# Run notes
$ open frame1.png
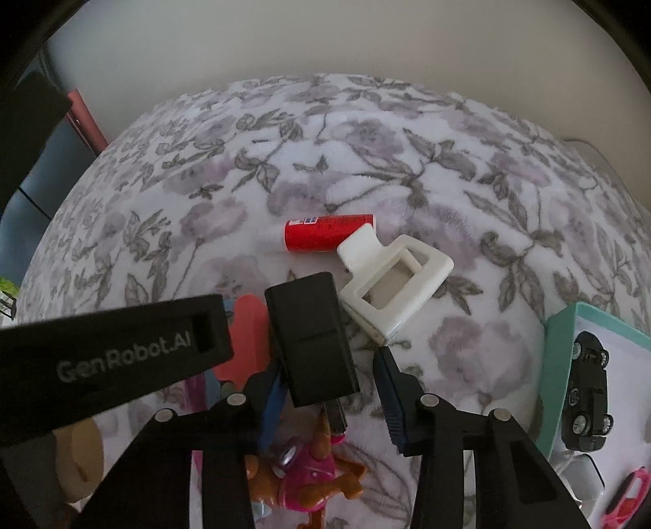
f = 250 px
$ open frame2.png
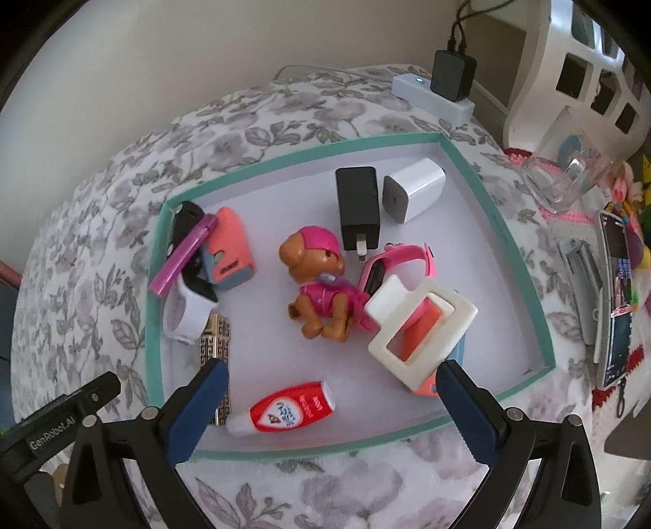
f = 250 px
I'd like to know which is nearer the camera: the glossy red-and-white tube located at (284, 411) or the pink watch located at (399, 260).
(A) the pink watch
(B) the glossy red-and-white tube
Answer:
(B) the glossy red-and-white tube
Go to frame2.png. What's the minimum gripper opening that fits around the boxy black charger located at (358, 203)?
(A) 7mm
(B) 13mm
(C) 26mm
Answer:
(C) 26mm
